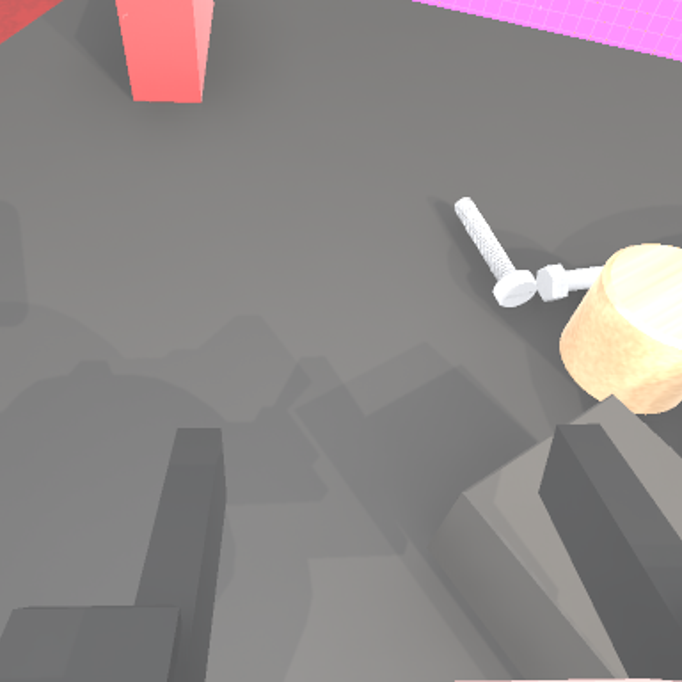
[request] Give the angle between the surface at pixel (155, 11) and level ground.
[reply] ~90°
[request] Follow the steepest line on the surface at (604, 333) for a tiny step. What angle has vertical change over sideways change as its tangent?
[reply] ~90°
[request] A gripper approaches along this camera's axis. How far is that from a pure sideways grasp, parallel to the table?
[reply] ~52°
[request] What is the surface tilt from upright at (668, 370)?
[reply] ~0°
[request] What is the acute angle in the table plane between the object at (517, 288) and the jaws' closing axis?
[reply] ~76°
